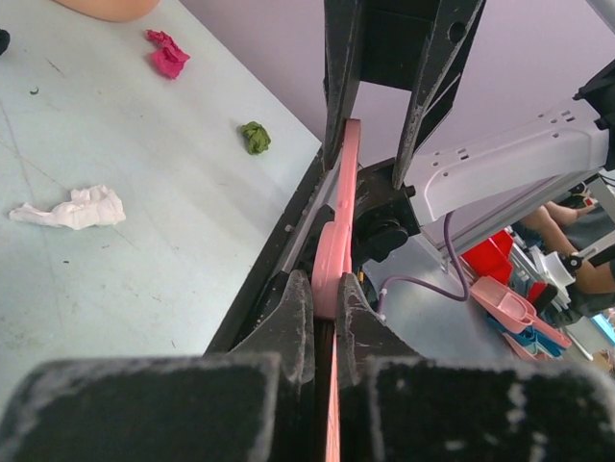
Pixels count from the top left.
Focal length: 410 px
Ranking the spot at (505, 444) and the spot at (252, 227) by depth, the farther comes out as the spot at (252, 227).
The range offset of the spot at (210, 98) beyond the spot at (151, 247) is 19 cm.
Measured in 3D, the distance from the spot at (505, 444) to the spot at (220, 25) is 78 cm.
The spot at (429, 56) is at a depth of 20 cm.
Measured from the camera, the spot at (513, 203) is 74 cm away.
